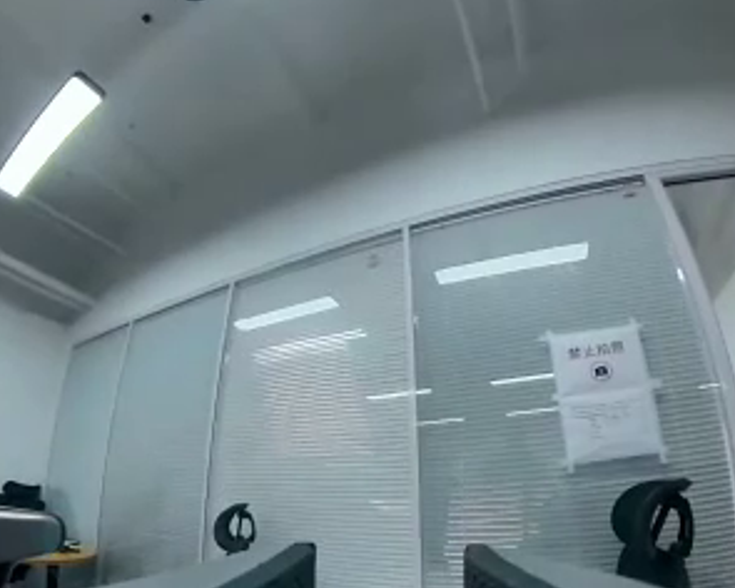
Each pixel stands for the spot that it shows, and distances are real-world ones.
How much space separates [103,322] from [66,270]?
116.3 centimetres

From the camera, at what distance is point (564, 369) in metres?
1.158

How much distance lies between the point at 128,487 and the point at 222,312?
121.3cm

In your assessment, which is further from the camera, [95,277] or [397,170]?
[95,277]

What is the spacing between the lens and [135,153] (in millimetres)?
2774

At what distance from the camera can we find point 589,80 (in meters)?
1.709

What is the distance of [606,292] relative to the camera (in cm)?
122.1

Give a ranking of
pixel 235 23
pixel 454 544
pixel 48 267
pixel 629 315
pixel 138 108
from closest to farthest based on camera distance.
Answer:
pixel 454 544 → pixel 629 315 → pixel 235 23 → pixel 138 108 → pixel 48 267

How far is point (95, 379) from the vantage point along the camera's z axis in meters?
2.535

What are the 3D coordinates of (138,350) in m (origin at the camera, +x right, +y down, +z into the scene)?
(-1.599, 0.345, 2.386)

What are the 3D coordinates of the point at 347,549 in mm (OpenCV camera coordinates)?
(-81, 928, 1176)

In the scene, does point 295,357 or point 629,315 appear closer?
point 629,315

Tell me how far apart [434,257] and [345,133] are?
120.6cm

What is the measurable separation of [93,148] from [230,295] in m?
1.961

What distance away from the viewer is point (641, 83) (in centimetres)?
156.3

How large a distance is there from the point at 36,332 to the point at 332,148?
3.109 m

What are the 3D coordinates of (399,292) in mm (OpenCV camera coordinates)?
(138, -7, 1612)

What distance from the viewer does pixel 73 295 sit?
9.617 feet

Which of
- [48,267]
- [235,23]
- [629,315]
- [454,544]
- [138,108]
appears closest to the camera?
[454,544]

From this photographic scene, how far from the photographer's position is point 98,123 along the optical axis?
2507 mm

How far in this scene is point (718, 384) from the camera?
0.903m

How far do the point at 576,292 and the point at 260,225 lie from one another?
5.875ft

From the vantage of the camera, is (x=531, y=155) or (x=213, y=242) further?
(x=213, y=242)
